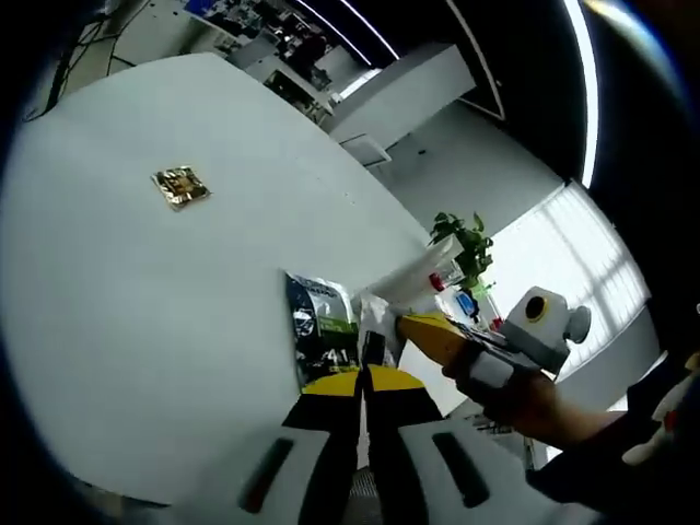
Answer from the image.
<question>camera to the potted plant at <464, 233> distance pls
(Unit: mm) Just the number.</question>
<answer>966</answer>
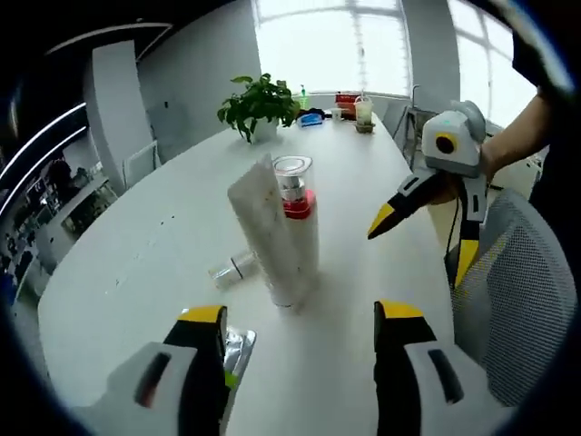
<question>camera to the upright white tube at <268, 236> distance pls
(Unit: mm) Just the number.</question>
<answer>133</answer>
